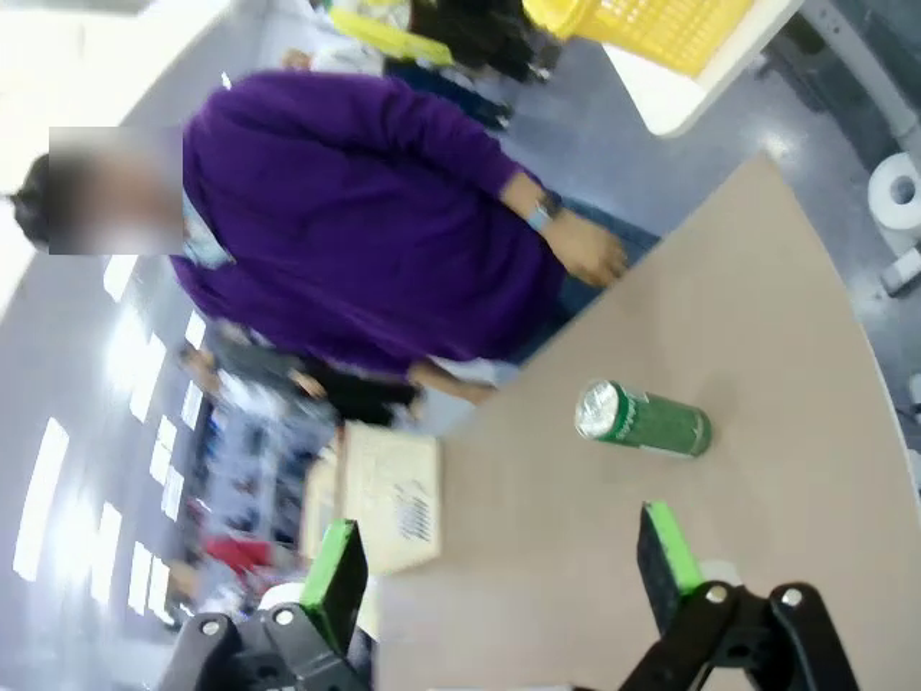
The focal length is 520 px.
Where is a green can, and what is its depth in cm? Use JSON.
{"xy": [622, 416], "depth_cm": 40.2}
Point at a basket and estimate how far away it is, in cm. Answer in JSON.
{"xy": [679, 35], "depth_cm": 45.6}
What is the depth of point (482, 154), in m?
0.672
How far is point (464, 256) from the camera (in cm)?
77.3
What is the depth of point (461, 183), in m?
0.736
